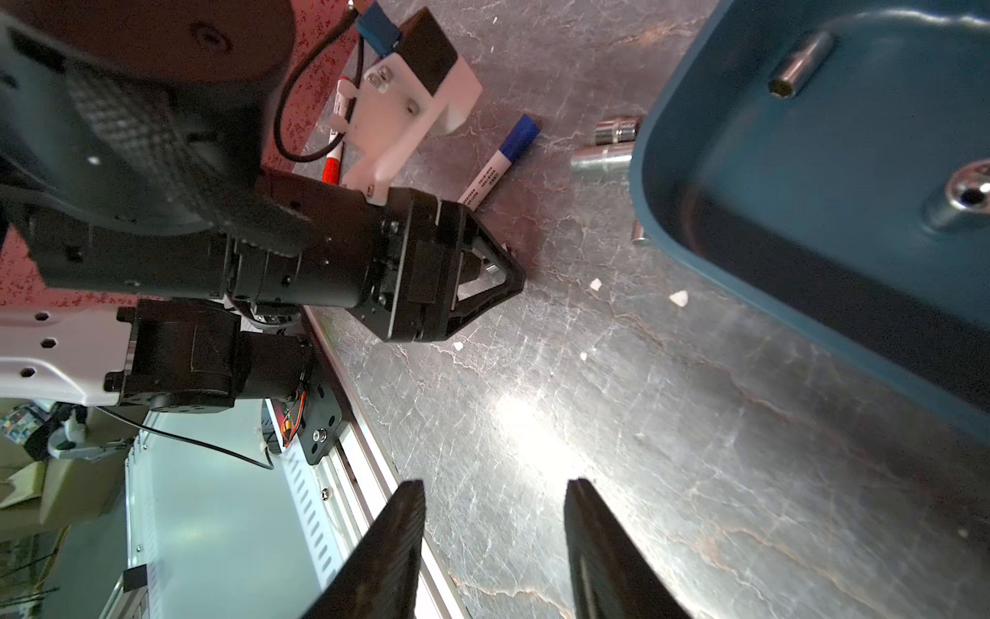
To line the hand up with the blue marker, how far left or right, and how far up or down? Reply in plain English.
Answer:
Move 25 mm to the right and 77 mm up.
